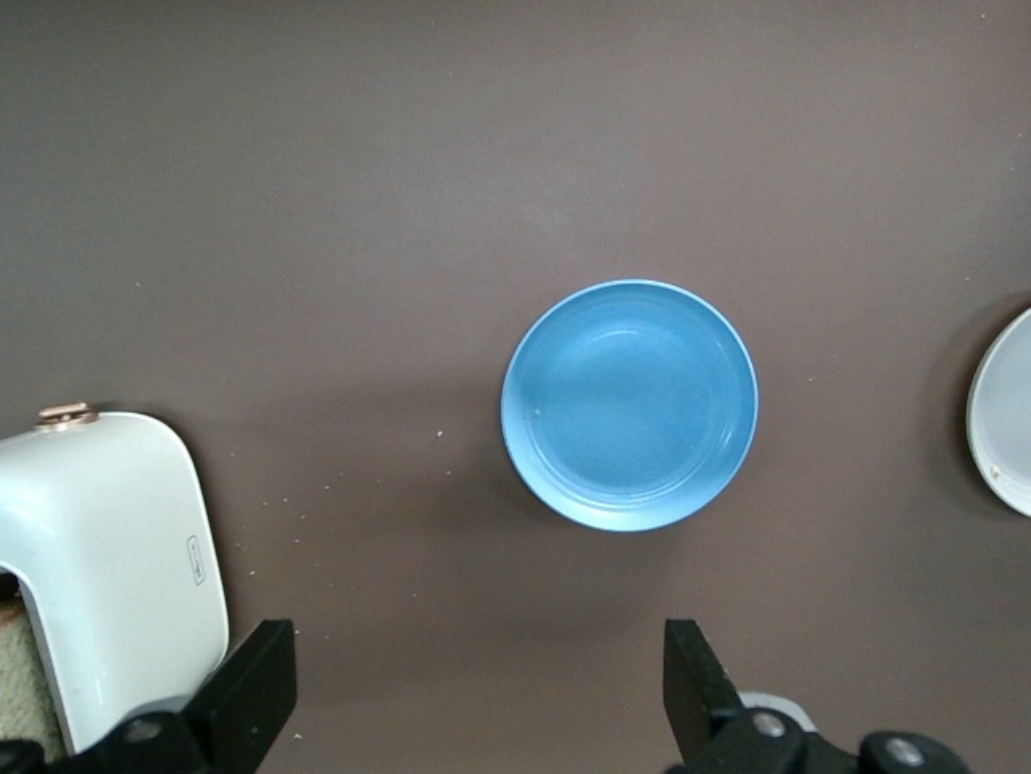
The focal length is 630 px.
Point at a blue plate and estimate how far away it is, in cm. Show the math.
Location: (632, 391)
Opposite edges: (539, 496), (720, 315)
Size in pixels = √((720 − 539)² + (496 − 315)²) = 256 px
Actual size ≈ 19.6 cm
Depth = focal length × actual size ÷ size in pixels = 630 × 19.6 ÷ 256 = 48.2 cm
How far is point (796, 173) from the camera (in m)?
0.476
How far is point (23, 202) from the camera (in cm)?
46.2
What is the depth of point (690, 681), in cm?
12.4
